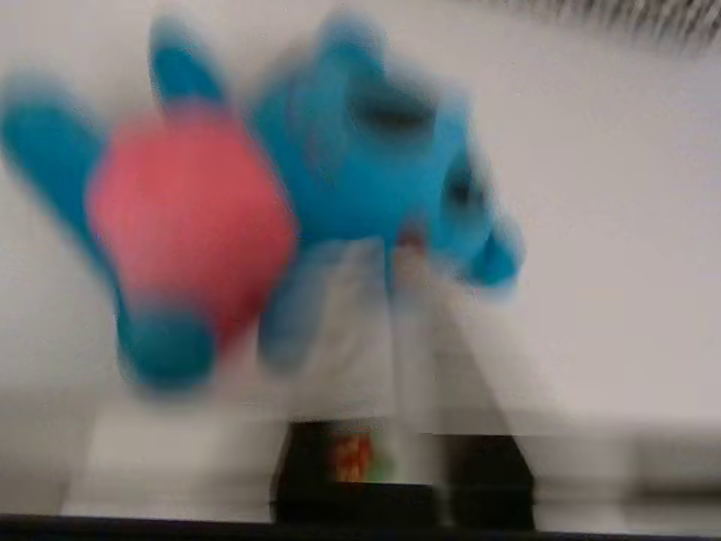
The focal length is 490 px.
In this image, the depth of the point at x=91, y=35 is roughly 31 cm.
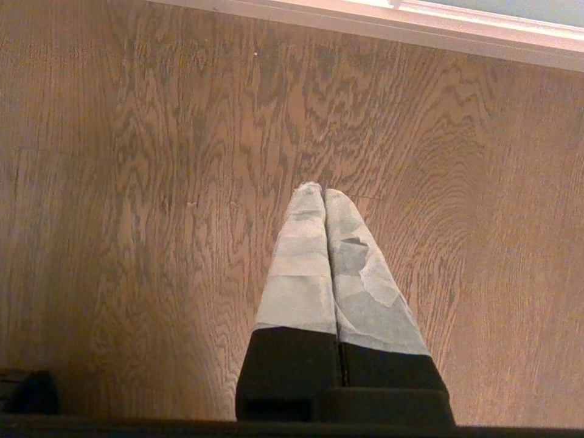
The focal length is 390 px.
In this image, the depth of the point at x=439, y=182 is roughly 55 cm.
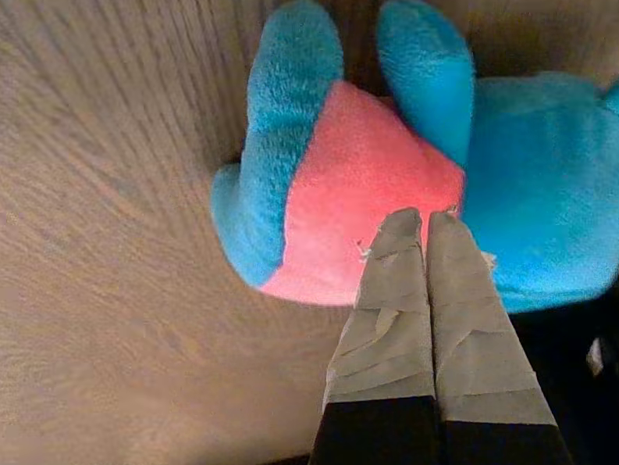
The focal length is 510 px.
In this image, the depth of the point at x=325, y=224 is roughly 15 cm.
